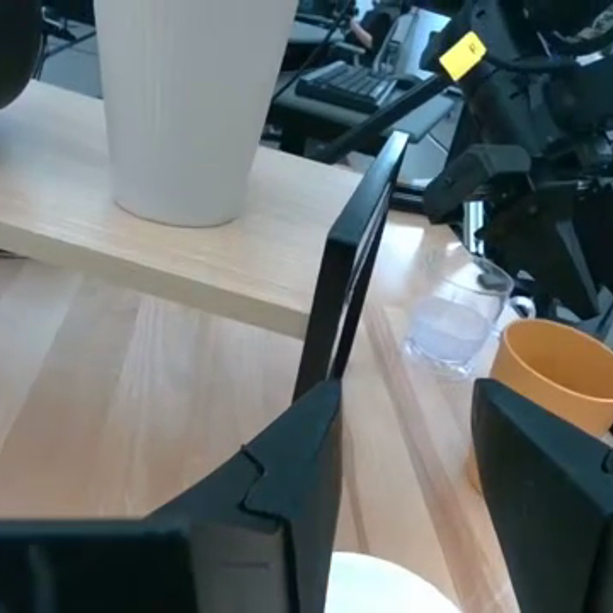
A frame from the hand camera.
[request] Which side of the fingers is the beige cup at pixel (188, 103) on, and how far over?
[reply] 75 mm to the left
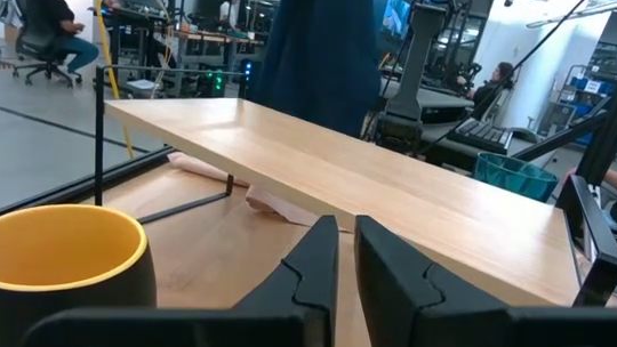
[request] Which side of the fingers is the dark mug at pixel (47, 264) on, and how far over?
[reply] 178 mm to the left
